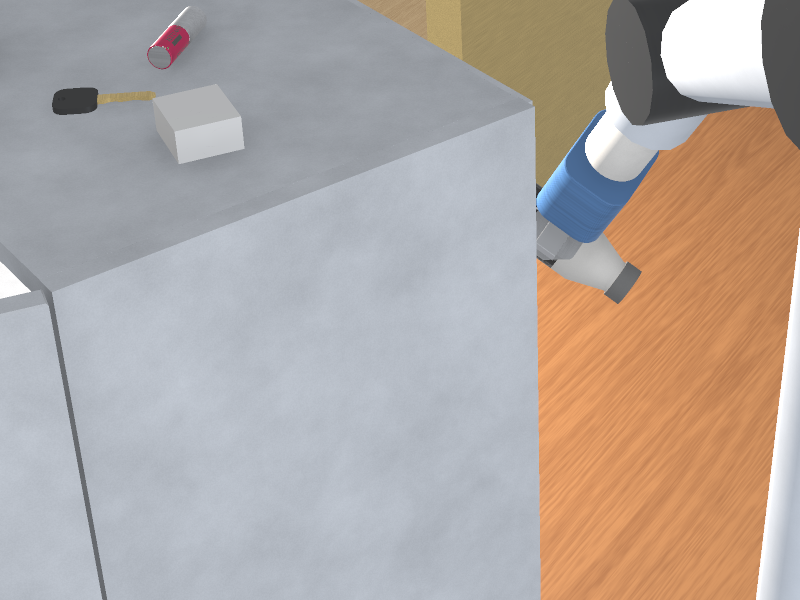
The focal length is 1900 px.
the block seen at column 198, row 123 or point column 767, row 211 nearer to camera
That's the block seen at column 198, row 123.

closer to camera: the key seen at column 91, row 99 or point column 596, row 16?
The key seen at column 91, row 99 is the nearer one.

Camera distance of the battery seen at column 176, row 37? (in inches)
Close to 39.8 inches.

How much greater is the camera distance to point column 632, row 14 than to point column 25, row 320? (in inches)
About 14.1 inches.

